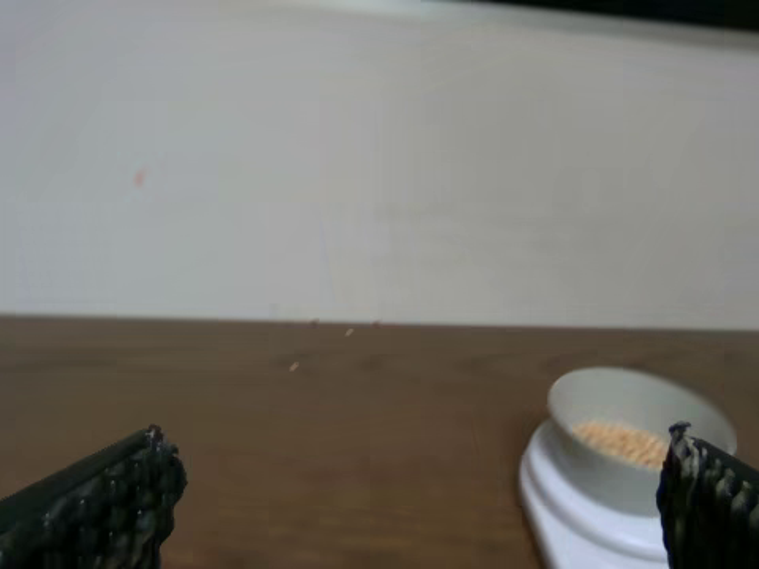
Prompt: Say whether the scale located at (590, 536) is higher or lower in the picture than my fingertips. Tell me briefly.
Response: The scale located at (590, 536) is lower in the picture.

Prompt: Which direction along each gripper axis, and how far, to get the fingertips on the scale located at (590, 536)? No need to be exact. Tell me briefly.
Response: Move 10 centimeters right, 21 centimeters down and 14 centimeters forward.

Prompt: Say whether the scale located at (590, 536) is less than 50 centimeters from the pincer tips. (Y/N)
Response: Y

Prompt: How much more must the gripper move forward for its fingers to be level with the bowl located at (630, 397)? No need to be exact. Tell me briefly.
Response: 25 centimeters along the approach axis.

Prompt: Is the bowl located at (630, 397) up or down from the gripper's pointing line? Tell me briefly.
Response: Go down.

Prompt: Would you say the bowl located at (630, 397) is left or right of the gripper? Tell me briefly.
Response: Right, as far as I can tell.

